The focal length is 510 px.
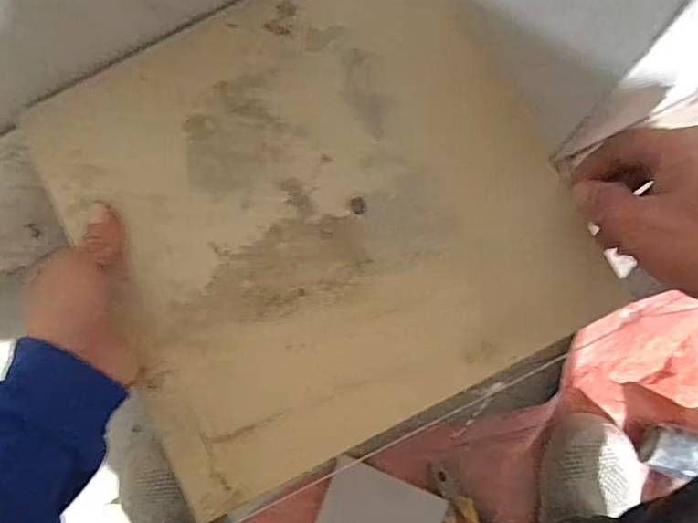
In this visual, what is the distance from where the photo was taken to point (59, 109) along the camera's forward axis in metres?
0.345

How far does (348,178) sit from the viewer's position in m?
0.337

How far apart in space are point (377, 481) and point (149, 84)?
54.3cm

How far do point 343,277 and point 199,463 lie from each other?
14.7 cm

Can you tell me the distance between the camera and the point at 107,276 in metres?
0.320

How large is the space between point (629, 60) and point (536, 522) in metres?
0.583

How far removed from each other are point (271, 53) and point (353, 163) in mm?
97

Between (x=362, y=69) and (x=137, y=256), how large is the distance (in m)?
0.194

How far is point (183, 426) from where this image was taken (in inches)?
12.06

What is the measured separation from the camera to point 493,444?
65.8cm

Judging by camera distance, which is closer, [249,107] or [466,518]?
[249,107]

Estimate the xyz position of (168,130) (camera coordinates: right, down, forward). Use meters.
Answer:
(-0.123, -0.088, 0.343)

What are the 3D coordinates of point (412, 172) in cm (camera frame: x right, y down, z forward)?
(3.9, -5.6, 33.6)

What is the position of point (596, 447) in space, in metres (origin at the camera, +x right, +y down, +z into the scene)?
(0.300, 0.230, 0.628)

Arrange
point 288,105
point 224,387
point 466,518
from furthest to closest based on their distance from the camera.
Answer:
point 466,518, point 288,105, point 224,387

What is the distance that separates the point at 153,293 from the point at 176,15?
0.593 feet

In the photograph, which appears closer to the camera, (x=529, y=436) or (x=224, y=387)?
(x=224, y=387)

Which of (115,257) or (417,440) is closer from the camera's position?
(115,257)

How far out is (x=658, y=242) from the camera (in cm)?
25.2

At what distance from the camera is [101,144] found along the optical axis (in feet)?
1.119

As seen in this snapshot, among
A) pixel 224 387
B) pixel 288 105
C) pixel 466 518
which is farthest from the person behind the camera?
pixel 466 518

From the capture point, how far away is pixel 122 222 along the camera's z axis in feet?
1.074

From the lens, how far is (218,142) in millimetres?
341
